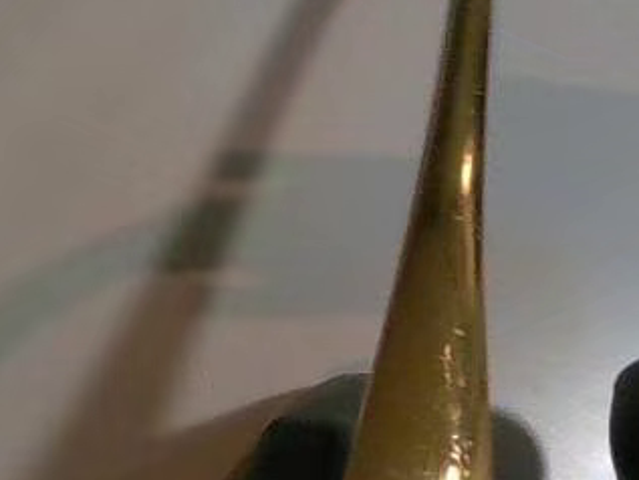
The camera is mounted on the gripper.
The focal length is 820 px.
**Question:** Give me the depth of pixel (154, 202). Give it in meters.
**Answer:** approx. 0.120 meters

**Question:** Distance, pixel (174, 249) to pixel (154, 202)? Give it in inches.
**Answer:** approx. 0.3 inches

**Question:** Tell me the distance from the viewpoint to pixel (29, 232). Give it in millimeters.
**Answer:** approx. 117 millimeters

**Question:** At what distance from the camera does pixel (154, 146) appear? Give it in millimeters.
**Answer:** approx. 123 millimeters

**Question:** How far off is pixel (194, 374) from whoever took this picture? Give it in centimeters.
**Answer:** approx. 11.1 centimeters

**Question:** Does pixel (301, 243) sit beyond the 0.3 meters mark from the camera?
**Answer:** no

